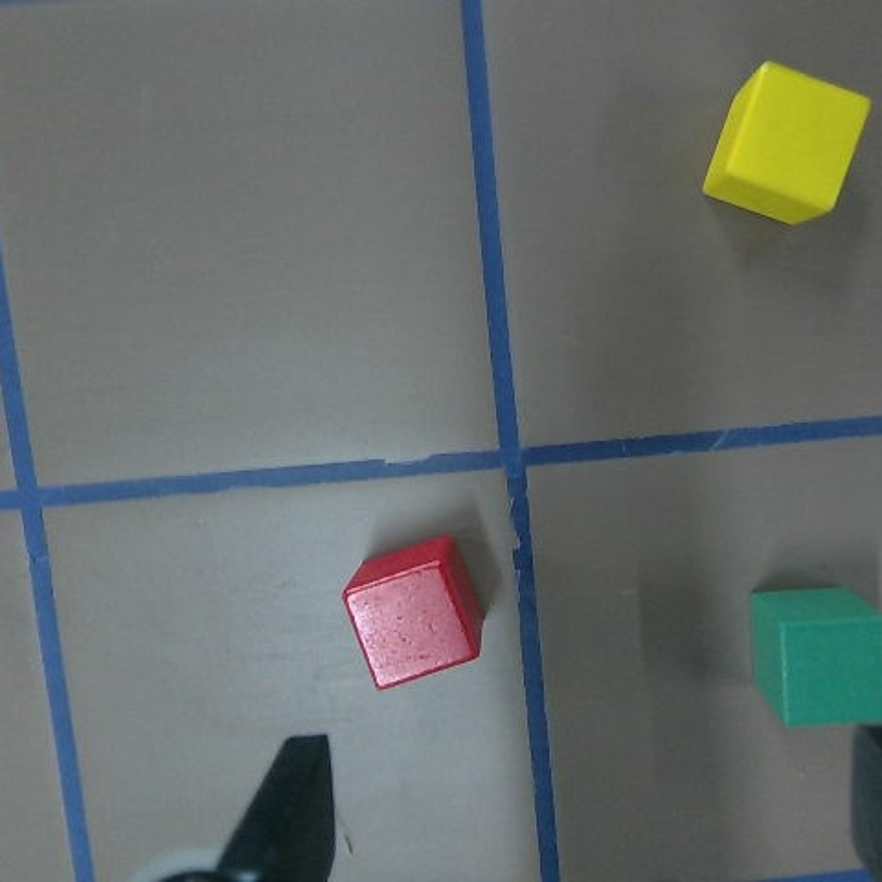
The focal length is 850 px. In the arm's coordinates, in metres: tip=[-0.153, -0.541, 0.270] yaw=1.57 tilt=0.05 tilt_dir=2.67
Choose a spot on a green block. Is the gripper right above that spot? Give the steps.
Green block: at (818, 638)
Where the gripper would land: (535, 525)
Offset right in the image ≈ 0.124 m
Offset up in the image ≈ -0.047 m
Image right, in the arm's axes = (cos(yaw), sin(yaw)) = (cos(1.57), sin(1.57)) = (0.001, 1.000)
Image up, in the arm's axes = (-sin(yaw), cos(yaw)) = (-1.000, 0.001)
Move = offset right × image right + offset up × image up = 0.124 × (0.001, 1.000) + (-0.047) × (-1.000, 0.001) = (0.047, 0.124) m
Target = tip + move = (-0.153, -0.541) + (0.047, 0.124) = (-0.106, -0.417) m
Distance to move = √(0.047² + 0.124²) = 0.133 m
Lined up (within 0.02 m)? 0.133 ≥ 0.02, so no
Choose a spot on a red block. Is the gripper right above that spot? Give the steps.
Red block: at (414, 607)
Where the gripper would land: (535, 525)
Offset right in the image ≈ -0.056 m
Offset up in the image ≈ -0.027 m
Image right, in the arm's axes = (cos(yaw), sin(yaw)) = (cos(1.57), sin(1.57)) = (0.001, 1.000)
Image up, in the arm's axes = (-sin(yaw), cos(yaw)) = (-1.000, 0.001)
Move = offset right × image right + offset up × image up = -0.056 × (0.001, 1.000) + (-0.027) × (-1.000, 0.001) = (0.027, -0.056) m
Target = tip + move = (-0.153, -0.541) + (0.027, -0.056) = (-0.126, -0.597) m
Distance to move = √(0.027² + (-0.056)²) = 0.062 m
Lined up (within 0.02 m)? 0.062 ≥ 0.02, so no
